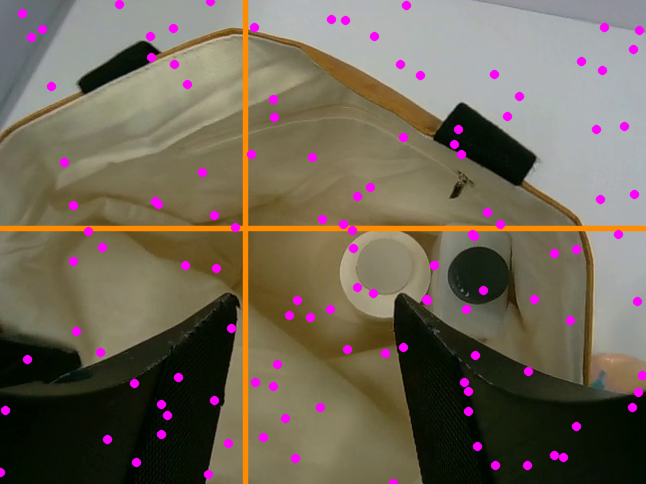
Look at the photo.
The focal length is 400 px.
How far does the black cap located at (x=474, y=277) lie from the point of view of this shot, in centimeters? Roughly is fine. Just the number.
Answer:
25
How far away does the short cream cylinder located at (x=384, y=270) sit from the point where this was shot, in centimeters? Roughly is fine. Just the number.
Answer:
28
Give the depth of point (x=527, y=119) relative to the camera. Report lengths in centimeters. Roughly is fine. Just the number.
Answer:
45
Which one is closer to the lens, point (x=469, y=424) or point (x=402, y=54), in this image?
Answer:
point (x=469, y=424)
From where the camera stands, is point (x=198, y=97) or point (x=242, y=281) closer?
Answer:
point (x=198, y=97)
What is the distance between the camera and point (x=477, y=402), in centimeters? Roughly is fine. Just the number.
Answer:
7
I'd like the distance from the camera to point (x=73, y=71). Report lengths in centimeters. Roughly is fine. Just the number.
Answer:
55
